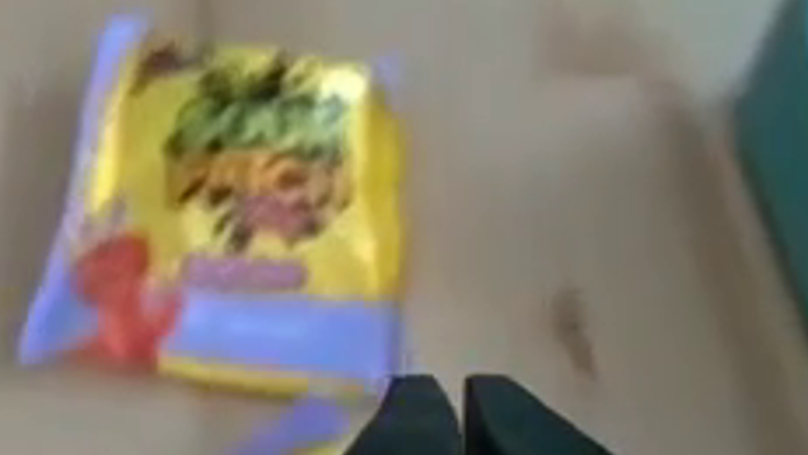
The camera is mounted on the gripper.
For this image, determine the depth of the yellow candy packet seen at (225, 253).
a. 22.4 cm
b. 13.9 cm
a. 22.4 cm
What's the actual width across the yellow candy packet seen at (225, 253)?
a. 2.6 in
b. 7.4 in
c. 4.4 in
a. 2.6 in
